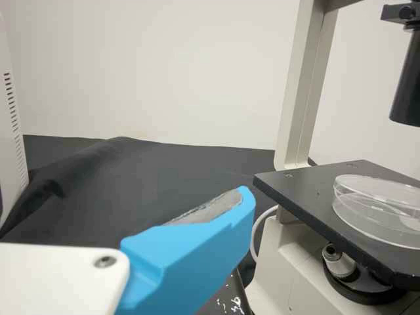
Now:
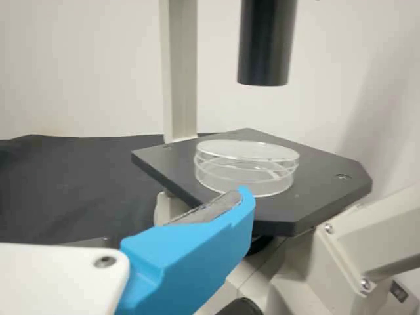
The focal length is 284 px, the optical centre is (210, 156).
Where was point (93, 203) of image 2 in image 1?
[183, 210]
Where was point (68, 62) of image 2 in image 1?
[163, 74]
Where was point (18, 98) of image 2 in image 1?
[117, 103]
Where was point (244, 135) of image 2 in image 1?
[365, 169]
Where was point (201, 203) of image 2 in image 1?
[357, 246]
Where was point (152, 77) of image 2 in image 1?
[236, 93]
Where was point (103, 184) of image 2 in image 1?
[189, 193]
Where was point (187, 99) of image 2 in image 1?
[305, 126]
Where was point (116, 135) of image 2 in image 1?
[195, 144]
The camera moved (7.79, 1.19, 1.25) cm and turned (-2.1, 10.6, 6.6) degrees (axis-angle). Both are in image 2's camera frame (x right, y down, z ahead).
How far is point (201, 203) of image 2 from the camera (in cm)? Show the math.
In image 1: (357, 246)
Lens distortion: small
With the camera's turn undone = (357, 246) rotated by (2.1, -10.6, -6.6) degrees = (302, 215)
Shift in x = 302 - 201 = 101 px
Pixels from centre = 302 - 210 = 92 px
Depth = (focal length * move right - pixels from centre * move ahead) / shift = (284 * 7.79 - 92 * 1.25) / 101 = (2212.36 - 115) / 101 = 2097.36 / 101 = 20.8 cm
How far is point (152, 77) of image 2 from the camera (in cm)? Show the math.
In image 1: (236, 93)
Lens distortion: small
With the camera's turn undone = (236, 93) rotated by (2.1, -10.6, -6.6) degrees = (175, 82)
Shift in x = 175 - 152 = 23 px
Pixels from centre = 175 - 210 = -35 px
Depth = (focal length * move right - pixels from centre * move ahead) / shift = (284 * 7.79 - (-35) * 1.25) / 23 = (2212.36 - (-43.75)) / 23 = 2256.11 / 23 = 98.1 cm
